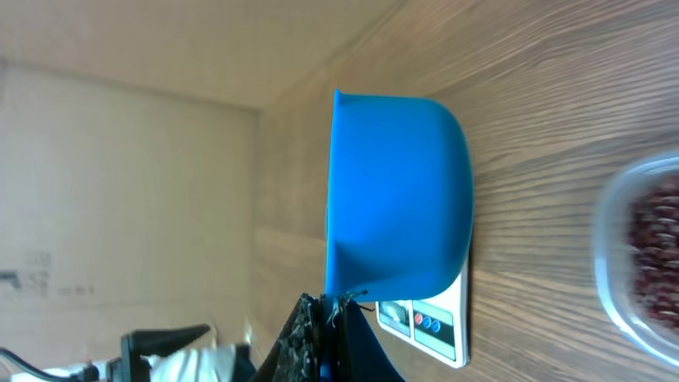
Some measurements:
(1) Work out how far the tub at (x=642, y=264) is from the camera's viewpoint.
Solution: 20.1 cm.
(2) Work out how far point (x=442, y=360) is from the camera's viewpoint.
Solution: 38.4 cm.
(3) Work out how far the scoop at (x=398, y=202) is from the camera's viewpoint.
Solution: 9.3 cm.
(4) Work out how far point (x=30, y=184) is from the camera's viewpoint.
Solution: 83.4 cm.
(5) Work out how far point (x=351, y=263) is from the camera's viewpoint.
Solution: 9.0 cm.
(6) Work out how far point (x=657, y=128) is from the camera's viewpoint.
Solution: 24.2 cm.
